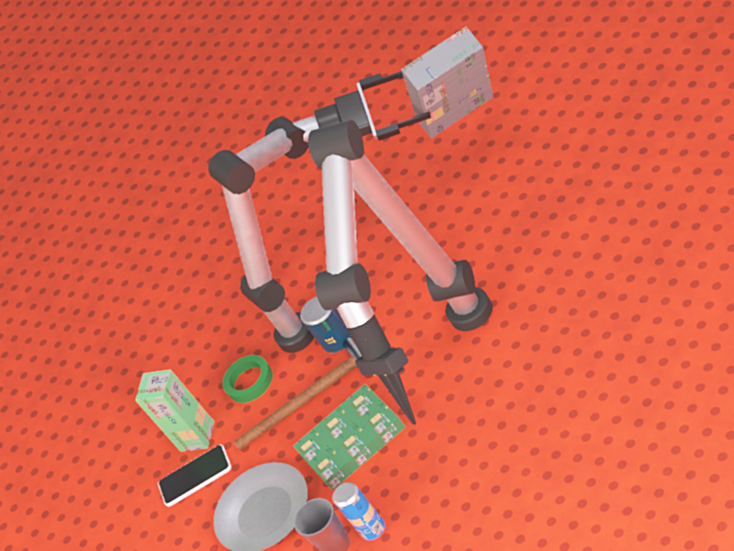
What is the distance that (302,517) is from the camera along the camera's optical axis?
12.571 feet

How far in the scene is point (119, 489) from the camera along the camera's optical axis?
421.7cm

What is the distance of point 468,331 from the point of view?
4065 mm

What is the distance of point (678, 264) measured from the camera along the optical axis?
3.941 m

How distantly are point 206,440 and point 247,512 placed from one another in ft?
0.763

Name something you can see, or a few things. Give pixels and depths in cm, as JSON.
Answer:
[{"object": "plate", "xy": [260, 507], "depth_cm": 401.1}, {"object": "phone", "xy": [194, 475], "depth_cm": 413.9}]

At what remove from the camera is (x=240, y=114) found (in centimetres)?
483.6

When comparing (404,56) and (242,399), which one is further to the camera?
(404,56)

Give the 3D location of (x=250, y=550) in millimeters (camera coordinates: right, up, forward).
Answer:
(-229, -543, 3926)

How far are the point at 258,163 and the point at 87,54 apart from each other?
4.611 ft

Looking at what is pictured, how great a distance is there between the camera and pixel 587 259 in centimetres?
405.3

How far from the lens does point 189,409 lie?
4.136 m

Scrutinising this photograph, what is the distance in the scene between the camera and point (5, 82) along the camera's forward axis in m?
5.358

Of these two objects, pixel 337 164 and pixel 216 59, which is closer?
pixel 337 164

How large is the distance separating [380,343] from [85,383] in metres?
1.101

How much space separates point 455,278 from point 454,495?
0.445 m

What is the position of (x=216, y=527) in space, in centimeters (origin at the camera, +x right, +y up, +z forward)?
(-30.4, -50.8, 400.2)

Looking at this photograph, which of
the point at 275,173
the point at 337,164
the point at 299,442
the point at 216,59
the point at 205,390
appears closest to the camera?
the point at 337,164
